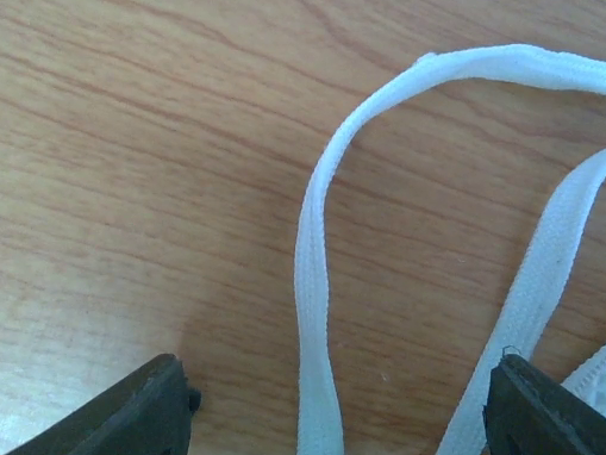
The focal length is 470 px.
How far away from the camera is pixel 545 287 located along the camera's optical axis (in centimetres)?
10.5

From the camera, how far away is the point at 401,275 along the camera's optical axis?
0.10 metres

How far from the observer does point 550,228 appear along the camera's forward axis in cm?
10.4

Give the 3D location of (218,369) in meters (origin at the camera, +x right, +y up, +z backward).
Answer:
(-0.018, -0.031, -0.102)

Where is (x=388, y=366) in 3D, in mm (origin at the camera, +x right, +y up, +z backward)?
(19, -31, -105)

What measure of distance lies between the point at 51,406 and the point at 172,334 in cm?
2.8

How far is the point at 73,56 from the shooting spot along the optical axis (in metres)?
0.10

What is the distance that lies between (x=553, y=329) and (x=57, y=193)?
0.375 ft

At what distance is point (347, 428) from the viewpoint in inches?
4.12

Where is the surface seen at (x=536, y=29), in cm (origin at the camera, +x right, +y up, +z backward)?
(5.4, 4.6, -10.3)

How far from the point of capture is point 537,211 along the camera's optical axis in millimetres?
105

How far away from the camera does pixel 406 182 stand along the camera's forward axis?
10.3 centimetres

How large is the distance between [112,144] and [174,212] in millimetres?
19

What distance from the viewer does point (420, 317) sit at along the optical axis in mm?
105

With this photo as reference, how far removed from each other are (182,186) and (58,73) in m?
0.03

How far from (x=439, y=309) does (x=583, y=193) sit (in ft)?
0.14

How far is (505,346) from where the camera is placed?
0.10 metres

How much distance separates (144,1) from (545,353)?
4.69 inches
